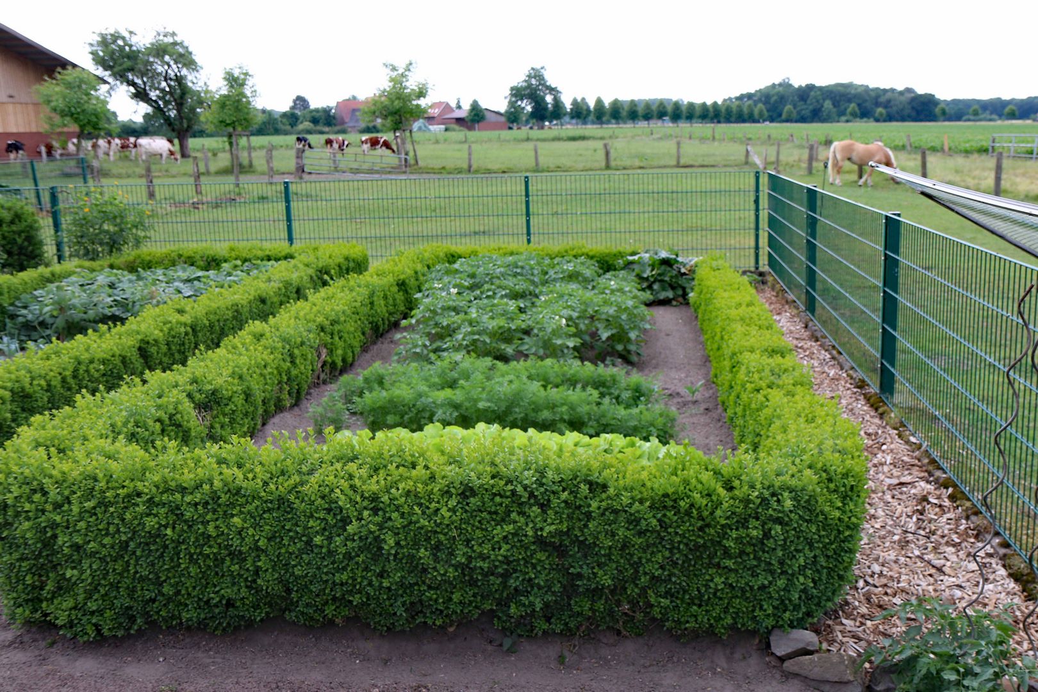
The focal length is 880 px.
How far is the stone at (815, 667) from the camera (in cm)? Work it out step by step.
Endpoints: (782, 665), (856, 668)
Actual size ≈ 34.1 cm
Size in the image = √((856 - 782)² + (668 - 665)²) = 74 px
Distance from the camera = focal length × actual size / size in the image = 880 × 34.1 / 74 = 405.5 cm
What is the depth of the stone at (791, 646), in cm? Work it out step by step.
Endpoints: (769, 643), (819, 645)
Actual size ≈ 23.4 cm
Size in the image = √((819 - 769)² + (645 - 643)²) = 50 px
Distance from the camera = focal length × actual size / size in the image = 880 × 23.4 / 50 = 411.8 cm
